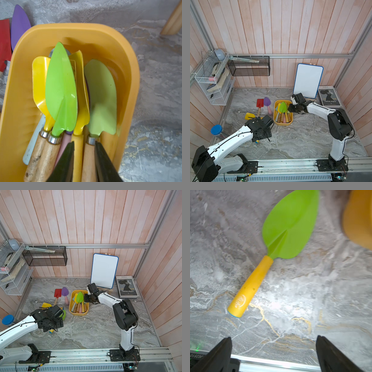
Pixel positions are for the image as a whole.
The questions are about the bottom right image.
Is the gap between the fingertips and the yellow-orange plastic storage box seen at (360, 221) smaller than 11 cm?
no
